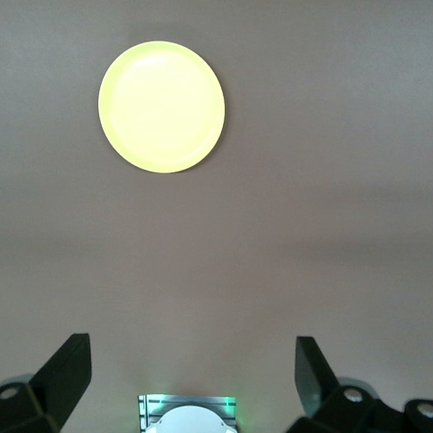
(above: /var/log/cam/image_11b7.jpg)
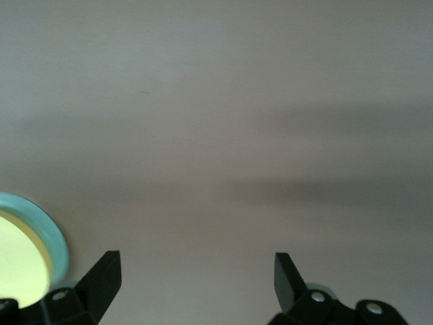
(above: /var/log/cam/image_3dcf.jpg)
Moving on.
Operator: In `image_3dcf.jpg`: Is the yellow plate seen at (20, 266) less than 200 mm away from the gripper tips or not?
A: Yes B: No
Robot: B: No
